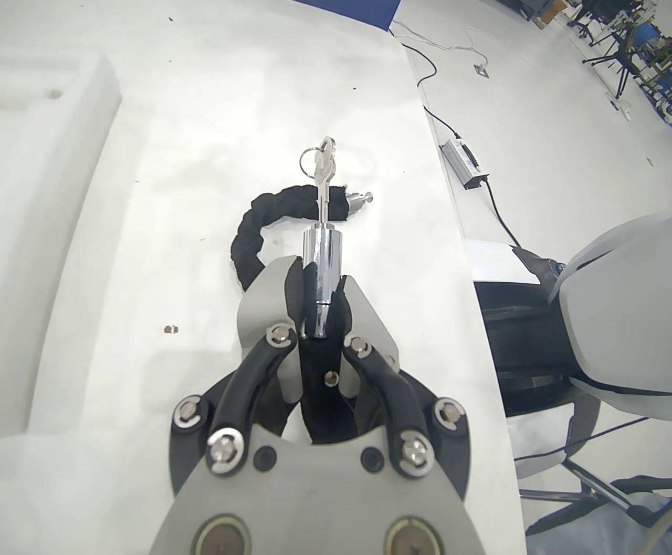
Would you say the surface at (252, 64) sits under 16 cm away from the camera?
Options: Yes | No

No

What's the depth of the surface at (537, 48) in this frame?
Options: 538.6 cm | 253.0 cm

253.0 cm

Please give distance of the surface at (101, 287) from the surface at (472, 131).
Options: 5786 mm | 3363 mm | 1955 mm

1955 mm

